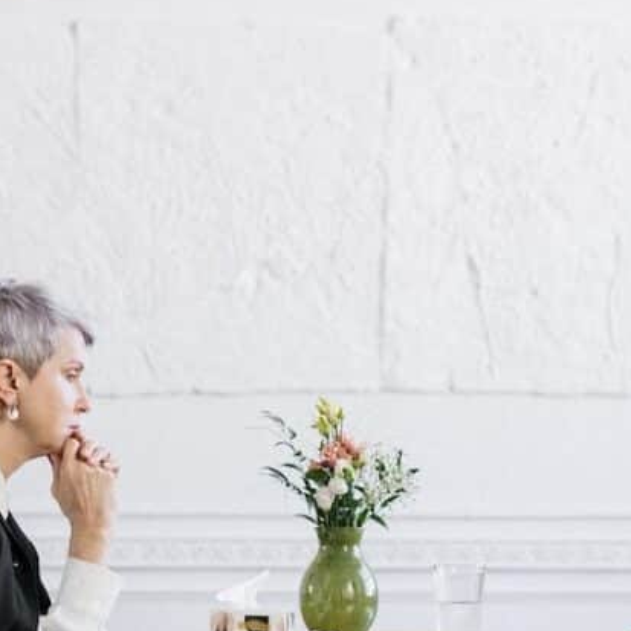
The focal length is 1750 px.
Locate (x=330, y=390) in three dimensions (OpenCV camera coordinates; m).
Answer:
(0.05, 0.24, 5.50)

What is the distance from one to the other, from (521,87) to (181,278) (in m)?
1.24

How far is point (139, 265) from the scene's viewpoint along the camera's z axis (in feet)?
18.0

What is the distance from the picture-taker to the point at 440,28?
5.63 metres

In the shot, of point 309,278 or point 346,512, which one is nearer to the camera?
point 346,512

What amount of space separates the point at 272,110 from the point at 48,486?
1.37m

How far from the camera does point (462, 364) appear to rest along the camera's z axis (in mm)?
5514

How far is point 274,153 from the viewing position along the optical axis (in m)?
5.55

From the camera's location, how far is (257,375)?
18.0ft

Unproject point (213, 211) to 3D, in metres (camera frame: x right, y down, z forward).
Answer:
(-0.32, -0.32, 5.53)

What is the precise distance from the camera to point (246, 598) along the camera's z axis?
3.20 meters

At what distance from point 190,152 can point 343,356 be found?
2.63 ft

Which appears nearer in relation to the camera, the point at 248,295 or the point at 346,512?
the point at 346,512

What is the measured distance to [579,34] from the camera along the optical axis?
5.65 meters

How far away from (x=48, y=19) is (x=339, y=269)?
121 cm

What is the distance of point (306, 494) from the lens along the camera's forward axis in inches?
130

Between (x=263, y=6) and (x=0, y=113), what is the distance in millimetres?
893

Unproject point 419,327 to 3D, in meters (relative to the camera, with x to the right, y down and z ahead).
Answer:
(0.33, 0.04, 5.52)

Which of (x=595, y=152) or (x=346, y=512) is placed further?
(x=595, y=152)

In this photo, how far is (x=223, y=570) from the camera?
539 cm

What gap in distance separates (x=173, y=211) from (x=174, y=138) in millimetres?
230
